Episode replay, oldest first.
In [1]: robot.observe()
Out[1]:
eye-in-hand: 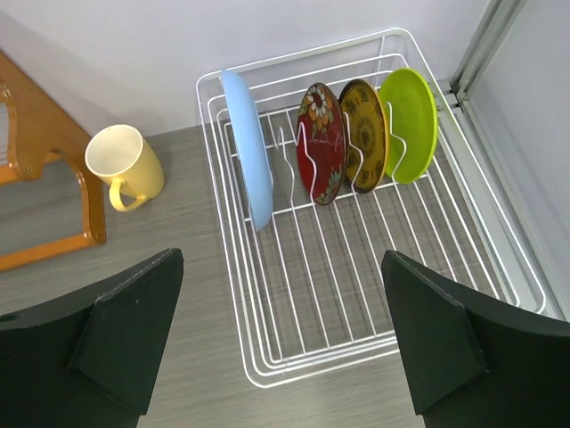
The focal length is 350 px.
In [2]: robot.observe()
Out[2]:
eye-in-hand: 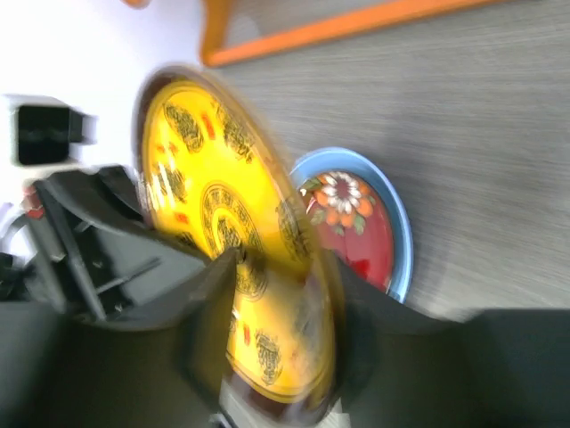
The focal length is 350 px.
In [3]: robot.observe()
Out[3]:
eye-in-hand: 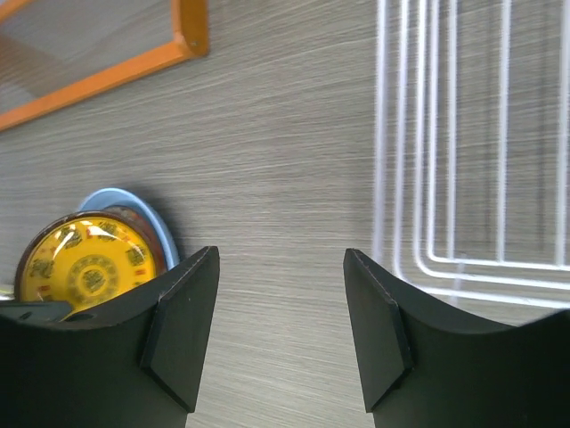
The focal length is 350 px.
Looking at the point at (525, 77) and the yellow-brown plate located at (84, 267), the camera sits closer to the point at (525, 77).
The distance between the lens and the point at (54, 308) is thirty-five centimetres.
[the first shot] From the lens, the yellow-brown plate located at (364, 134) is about forty-seven centimetres away.
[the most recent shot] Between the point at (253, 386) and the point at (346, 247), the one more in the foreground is the point at (346, 247).
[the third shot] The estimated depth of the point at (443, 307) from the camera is eight centimetres.
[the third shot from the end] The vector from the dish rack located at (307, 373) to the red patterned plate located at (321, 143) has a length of thirty centimetres.
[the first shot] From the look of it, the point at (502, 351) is seven centimetres from the camera.
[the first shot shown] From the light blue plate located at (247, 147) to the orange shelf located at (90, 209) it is thirty centimetres.
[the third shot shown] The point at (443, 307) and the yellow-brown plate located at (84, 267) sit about thirty-eight centimetres from each other.
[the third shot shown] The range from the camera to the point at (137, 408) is seven centimetres.
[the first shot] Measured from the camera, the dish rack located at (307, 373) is forty-four centimetres away.
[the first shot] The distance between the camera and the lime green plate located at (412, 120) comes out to forty-five centimetres.
